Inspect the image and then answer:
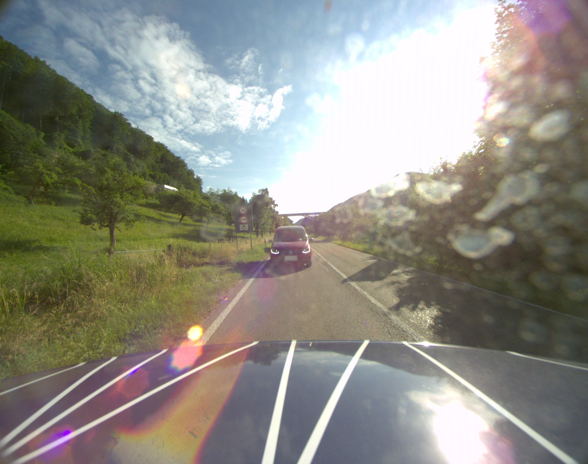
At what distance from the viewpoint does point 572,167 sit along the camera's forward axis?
4114 millimetres

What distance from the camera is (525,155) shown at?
4828 millimetres

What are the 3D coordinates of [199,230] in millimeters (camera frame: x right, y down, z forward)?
(-13970, -226, 31942)

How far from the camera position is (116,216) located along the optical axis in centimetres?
1324

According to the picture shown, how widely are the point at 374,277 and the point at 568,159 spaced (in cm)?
495

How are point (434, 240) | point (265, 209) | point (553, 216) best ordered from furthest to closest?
point (265, 209) > point (434, 240) > point (553, 216)

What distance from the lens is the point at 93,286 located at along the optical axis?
442 cm

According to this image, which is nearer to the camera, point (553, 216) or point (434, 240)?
point (553, 216)

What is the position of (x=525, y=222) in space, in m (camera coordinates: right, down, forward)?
(6.72, -0.28, 6.23)

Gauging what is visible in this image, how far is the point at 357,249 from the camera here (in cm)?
1609

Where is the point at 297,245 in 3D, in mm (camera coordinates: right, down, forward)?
(153, 588, 8980)

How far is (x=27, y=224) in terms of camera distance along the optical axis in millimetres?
14802

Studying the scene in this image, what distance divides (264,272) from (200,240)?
2097cm

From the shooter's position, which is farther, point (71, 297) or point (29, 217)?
point (29, 217)

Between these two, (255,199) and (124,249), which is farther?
(255,199)

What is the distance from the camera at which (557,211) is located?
5699 mm

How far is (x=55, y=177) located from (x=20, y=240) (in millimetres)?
14501

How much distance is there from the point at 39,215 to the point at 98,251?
9.94 metres

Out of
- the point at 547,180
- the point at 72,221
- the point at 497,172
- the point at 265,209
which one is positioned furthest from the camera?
the point at 265,209

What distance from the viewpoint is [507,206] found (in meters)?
6.66

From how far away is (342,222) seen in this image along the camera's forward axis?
34529 mm

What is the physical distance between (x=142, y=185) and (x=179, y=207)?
2243cm

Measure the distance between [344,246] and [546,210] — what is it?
14.0m
